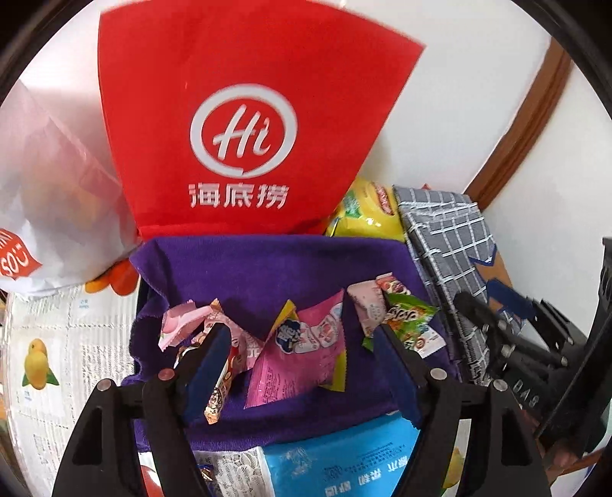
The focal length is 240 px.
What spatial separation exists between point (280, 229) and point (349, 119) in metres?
0.142

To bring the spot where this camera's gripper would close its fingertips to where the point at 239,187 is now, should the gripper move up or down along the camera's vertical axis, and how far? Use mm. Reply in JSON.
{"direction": "up", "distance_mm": 106}

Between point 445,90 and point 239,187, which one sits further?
point 445,90

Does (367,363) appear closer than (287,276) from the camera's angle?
Yes

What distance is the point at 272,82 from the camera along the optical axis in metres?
0.124

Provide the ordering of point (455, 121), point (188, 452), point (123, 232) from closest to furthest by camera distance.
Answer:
point (188, 452) < point (123, 232) < point (455, 121)

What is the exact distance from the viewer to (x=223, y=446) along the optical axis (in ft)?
0.450

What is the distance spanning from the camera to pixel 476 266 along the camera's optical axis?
1.176 feet

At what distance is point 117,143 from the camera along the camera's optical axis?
12.2cm

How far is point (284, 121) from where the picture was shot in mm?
154

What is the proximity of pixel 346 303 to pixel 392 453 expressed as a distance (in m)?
0.177

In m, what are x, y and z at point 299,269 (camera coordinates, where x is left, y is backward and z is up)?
(0.003, -0.280, -0.005)

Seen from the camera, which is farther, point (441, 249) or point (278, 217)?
point (441, 249)

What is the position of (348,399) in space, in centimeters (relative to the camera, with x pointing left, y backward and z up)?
(-4.9, -21.3, -14.0)

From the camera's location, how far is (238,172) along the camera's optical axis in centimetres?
18.8

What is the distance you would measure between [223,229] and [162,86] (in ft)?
0.537

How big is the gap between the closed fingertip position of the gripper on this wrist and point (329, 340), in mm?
56

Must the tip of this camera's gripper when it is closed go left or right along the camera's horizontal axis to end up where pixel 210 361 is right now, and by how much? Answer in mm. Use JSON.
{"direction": "left", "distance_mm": 37}

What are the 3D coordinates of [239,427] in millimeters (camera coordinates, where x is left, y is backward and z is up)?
(55, -167, -144)

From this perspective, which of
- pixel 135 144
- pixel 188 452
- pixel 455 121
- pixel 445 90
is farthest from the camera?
pixel 455 121

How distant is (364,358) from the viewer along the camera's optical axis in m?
0.239

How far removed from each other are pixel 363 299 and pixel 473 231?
30.1 cm

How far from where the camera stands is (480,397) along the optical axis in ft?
0.186

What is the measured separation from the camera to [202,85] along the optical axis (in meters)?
0.112

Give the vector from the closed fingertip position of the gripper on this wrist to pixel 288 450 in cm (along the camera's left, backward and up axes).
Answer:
(0.9, -0.4, -10.2)

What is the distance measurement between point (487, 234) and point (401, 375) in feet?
1.523

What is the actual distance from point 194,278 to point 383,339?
21.4 centimetres
